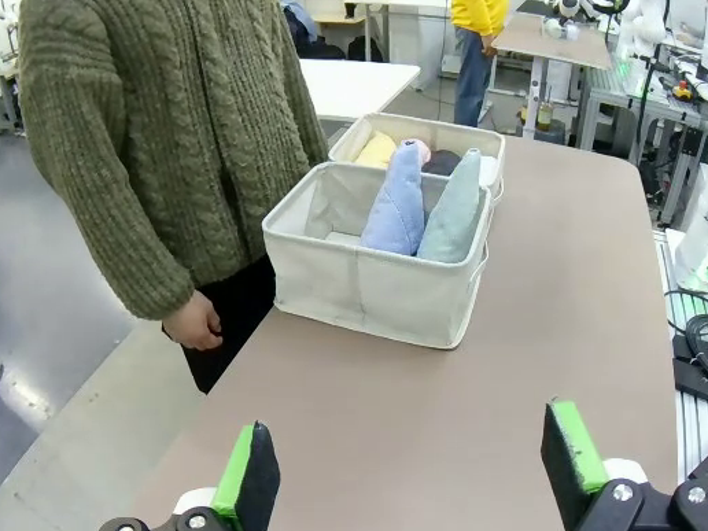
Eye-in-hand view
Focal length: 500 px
(1) depth from camera for the blue towel at (398,206)
Give it in centimetres.
Solution: 67
(2) Which is farther away in this picture, the point at (55,270) or the point at (546,365)?
Solution: point at (55,270)
(3) Is the point at (690,137) less than 100 cm out from the lens?
Solution: nope
(4) Estimate the camera's range to the point at (446,467). Give it in centimetres.
Solution: 52
(5) Camera-to-point at (297,517) range in centimetres?
Solution: 47
(6) The point at (380,435) — depth in centimetres?
Solution: 55
